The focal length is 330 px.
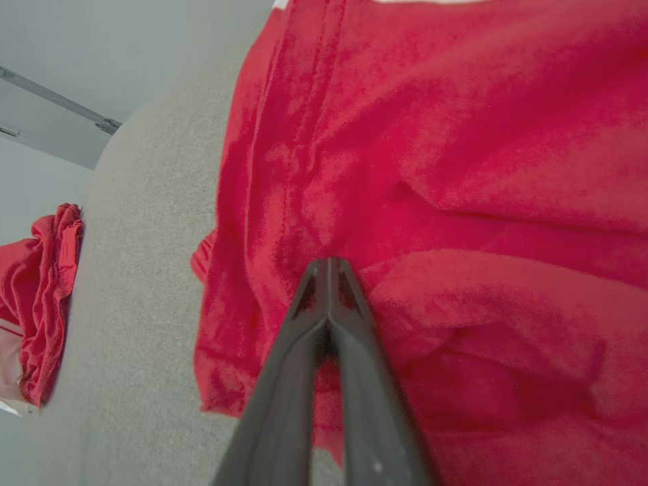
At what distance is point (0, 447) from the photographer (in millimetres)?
681

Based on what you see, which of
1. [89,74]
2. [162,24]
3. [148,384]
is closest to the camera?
[148,384]

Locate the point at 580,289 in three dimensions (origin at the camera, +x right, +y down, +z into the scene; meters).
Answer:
(0.059, 0.011, 0.076)

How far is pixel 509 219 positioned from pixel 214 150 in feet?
0.696

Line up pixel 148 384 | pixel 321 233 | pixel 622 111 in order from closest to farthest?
pixel 622 111, pixel 321 233, pixel 148 384

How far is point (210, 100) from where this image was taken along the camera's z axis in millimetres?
286

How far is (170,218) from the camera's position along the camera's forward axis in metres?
0.258

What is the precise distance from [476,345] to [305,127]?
88 mm

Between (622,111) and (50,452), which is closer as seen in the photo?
(622,111)

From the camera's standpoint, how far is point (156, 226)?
27.1cm

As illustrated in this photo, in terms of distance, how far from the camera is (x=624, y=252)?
78mm

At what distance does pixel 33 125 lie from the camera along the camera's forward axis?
2.967ft

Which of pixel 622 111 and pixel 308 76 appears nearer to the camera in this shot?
pixel 622 111

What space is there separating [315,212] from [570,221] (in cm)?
7.2

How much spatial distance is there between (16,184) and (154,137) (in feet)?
2.139

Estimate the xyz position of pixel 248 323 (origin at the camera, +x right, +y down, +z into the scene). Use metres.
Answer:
(-0.031, 0.033, 0.135)

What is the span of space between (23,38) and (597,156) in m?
1.084

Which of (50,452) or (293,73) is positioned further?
(50,452)

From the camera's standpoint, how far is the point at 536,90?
84 mm

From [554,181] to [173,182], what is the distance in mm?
268

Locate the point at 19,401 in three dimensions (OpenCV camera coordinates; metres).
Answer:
(-0.348, 0.182, 0.358)

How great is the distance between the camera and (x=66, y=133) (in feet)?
3.240

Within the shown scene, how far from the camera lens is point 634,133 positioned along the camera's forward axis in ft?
0.251
